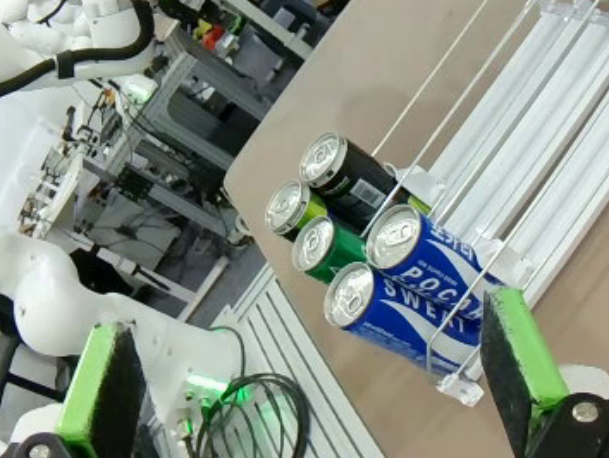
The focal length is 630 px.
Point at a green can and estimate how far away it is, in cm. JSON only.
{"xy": [324, 248], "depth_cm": 51.1}
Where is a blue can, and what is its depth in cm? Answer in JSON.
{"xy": [412, 252], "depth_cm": 43.4}
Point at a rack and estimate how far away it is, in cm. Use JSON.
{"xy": [561, 124], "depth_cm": 57.0}
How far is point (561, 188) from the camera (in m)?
0.53
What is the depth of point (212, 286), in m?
2.90
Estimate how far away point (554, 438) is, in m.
0.09
